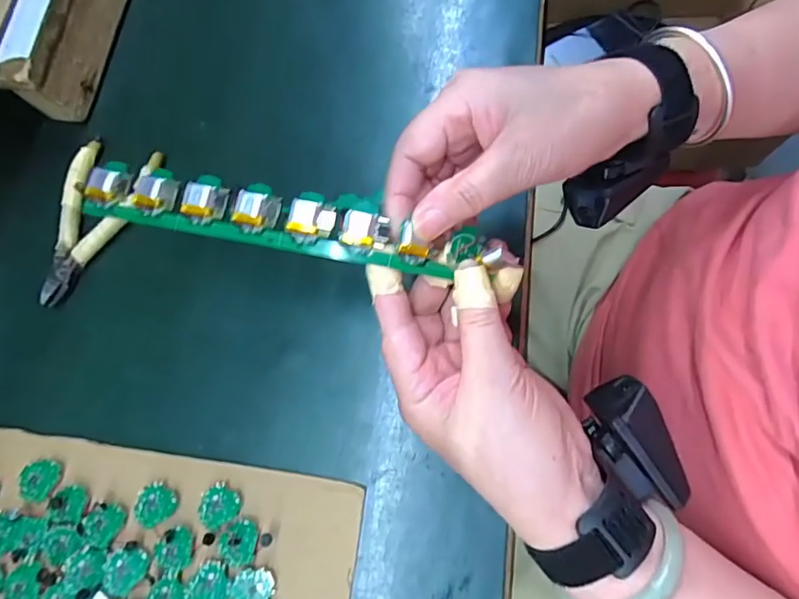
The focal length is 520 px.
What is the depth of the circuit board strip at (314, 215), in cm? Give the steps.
Edges: (85, 184), (501, 257)
Real size ≈ 21.8 cm
Apparent size = √((501 − 85)² + (257 − 184)²) = 422 px
Distance from the camera = focal length × real size / apparent size = 520 × 21.8 / 422 = 26.9 cm
